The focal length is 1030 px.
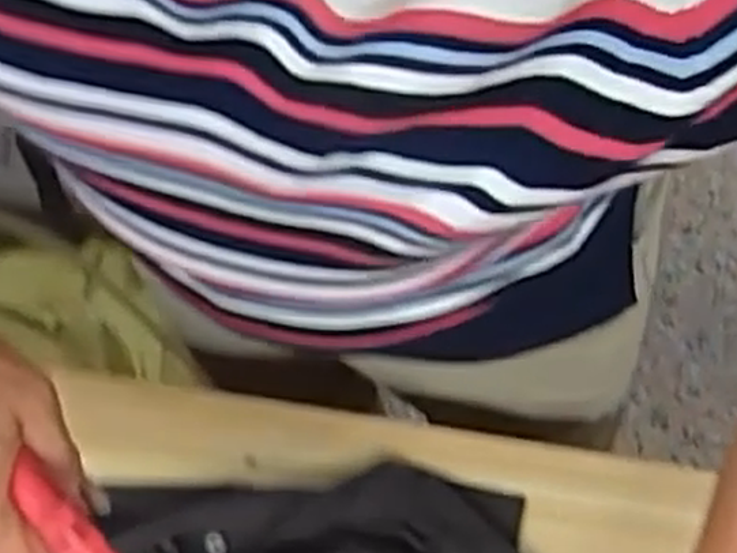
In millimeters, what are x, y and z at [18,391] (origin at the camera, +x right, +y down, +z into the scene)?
(-133, 45, 404)

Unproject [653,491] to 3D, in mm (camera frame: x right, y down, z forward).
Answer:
(160, 120, 562)

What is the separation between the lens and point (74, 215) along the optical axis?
2.033 ft

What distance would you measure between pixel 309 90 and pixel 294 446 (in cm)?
33.3

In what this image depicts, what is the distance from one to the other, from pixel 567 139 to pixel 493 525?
32.1 centimetres

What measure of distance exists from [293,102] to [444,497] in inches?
12.30

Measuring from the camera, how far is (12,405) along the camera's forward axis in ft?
1.313

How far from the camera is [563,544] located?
565 millimetres

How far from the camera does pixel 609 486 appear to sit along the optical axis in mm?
569

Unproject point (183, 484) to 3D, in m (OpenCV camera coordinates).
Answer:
(-0.104, 0.118, 0.584)

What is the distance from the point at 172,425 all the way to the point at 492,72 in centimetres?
37.2

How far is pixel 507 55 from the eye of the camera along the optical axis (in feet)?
0.932

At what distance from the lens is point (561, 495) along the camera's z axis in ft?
1.883

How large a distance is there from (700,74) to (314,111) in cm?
11.2

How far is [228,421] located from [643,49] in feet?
1.300

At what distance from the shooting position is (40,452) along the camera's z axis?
1.355 ft

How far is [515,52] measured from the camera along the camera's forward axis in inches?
11.16

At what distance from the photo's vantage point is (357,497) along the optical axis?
56.2 centimetres
